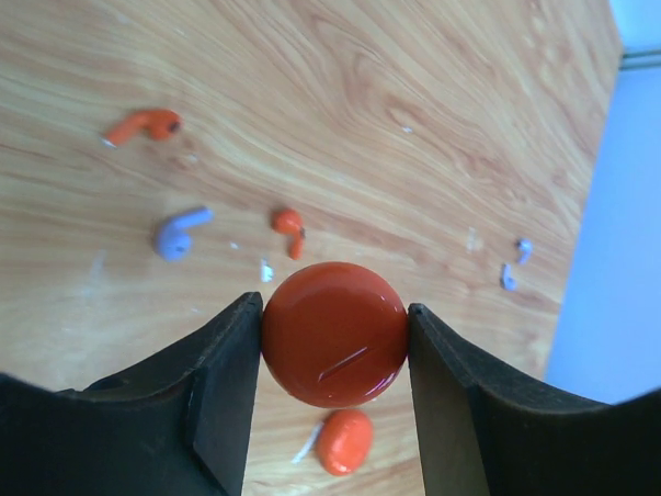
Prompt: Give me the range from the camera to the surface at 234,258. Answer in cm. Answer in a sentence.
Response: I'd estimate 23.6 centimetres.

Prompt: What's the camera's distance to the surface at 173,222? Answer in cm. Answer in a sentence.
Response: The depth is 20.4 centimetres.

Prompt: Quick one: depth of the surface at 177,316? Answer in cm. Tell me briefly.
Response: Approximately 21.7 centimetres.

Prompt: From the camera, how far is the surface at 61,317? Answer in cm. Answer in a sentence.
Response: The surface at 61,317 sits about 18.0 centimetres away.

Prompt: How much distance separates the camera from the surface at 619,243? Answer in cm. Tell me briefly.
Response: 74.7 centimetres, roughly.

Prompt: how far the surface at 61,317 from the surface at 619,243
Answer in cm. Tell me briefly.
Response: Around 84.7 centimetres, point to point.

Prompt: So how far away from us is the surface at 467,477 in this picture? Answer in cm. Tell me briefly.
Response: Estimated at 7.4 centimetres.

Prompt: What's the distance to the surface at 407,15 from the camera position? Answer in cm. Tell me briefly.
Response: Somewhere near 30.6 centimetres.

